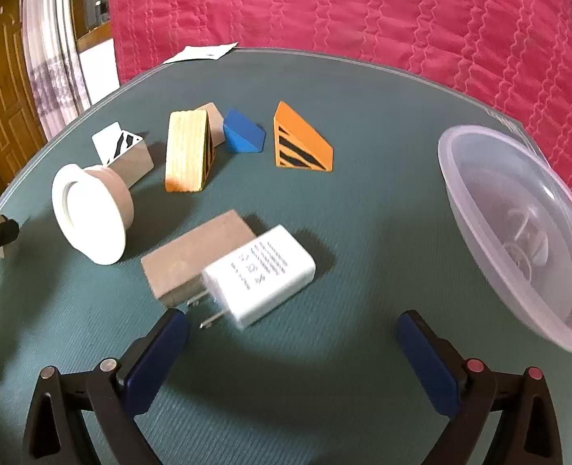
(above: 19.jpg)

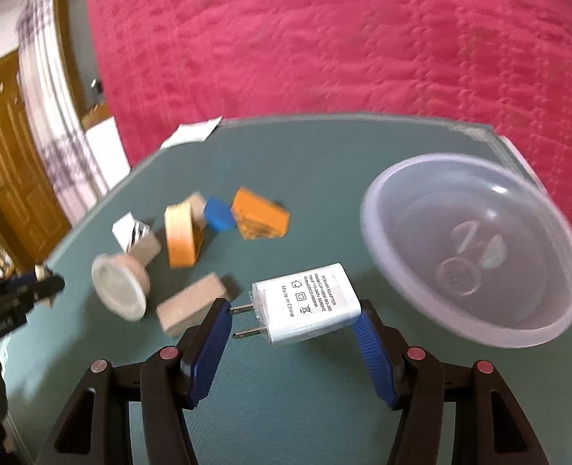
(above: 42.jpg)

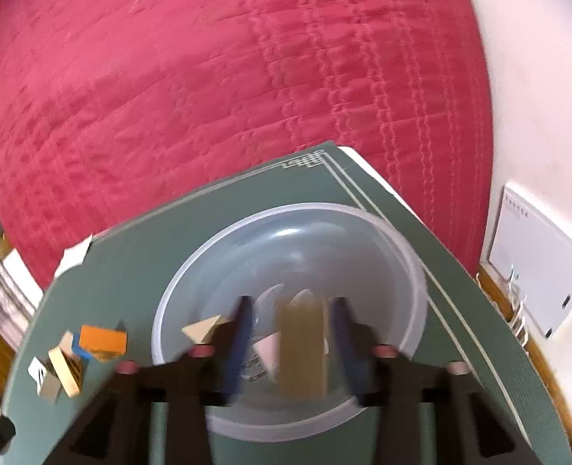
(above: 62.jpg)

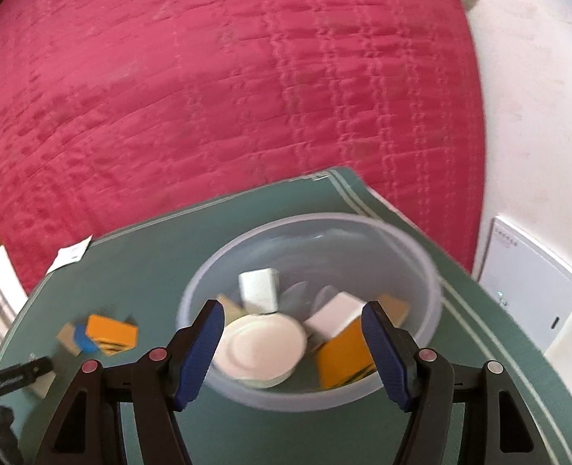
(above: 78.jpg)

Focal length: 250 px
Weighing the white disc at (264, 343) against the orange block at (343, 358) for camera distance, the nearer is the orange block.
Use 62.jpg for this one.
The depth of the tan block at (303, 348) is 5.2 inches.
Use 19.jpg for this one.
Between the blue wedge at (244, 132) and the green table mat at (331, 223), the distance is 4.0 inches.
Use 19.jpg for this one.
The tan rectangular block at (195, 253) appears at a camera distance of 4.8 inches.
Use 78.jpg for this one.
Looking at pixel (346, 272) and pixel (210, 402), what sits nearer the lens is pixel (210, 402).
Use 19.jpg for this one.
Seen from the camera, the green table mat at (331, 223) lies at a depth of 6.0 inches.
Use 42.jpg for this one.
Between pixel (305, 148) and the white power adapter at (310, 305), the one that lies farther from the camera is pixel (305, 148).
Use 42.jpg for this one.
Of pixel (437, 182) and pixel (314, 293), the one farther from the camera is pixel (437, 182).
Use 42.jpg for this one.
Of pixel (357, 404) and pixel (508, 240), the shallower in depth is pixel (357, 404).
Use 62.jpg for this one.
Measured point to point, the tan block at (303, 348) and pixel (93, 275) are 18.1 inches apart.
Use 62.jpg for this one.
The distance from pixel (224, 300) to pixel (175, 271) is 4.3 inches.
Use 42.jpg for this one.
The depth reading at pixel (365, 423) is 4.4 inches.
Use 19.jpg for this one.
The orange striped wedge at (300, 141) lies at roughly 6.4 inches from the camera.
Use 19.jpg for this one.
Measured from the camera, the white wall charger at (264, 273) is 4.3 inches away.
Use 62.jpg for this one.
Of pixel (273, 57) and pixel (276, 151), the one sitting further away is pixel (276, 151).
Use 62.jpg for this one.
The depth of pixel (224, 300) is 9.5 inches.
